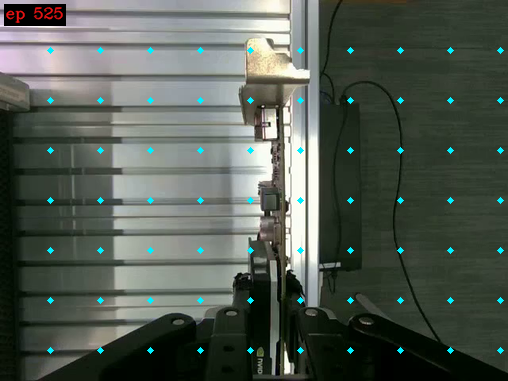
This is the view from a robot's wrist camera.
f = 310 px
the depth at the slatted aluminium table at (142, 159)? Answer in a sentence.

From the lens, the slatted aluminium table at (142, 159) is about 384 millimeters away.

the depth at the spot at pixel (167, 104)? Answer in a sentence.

The estimated depth of the spot at pixel (167, 104) from the camera is 384 millimeters.

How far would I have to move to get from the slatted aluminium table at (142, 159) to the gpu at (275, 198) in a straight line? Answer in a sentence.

The real-world distance between the slatted aluminium table at (142, 159) and the gpu at (275, 198) is approximately 283 millimeters.

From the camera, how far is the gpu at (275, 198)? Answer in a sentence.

In camera coordinates, the gpu at (275, 198) has a depth of 146 millimeters.

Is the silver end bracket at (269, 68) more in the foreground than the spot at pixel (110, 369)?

No.

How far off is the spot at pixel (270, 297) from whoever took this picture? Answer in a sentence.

The spot at pixel (270, 297) is at a depth of 132 millimeters.

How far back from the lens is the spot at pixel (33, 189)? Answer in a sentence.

From where the picture was taken, the spot at pixel (33, 189) is about 383 millimeters away.

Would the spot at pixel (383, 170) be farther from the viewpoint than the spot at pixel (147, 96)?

Yes.

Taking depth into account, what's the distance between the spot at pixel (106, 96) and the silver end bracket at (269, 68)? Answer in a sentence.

The silver end bracket at (269, 68) lies at a distance from the spot at pixel (106, 96) of about 330 millimeters.

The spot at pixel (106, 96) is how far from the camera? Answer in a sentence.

From the viewpoint of this photo, the spot at pixel (106, 96) is 383 millimeters away.

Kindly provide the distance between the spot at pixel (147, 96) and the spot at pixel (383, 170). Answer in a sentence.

In the real scene, the spot at pixel (147, 96) and the spot at pixel (383, 170) are separated by 1092 millimeters, point to point.

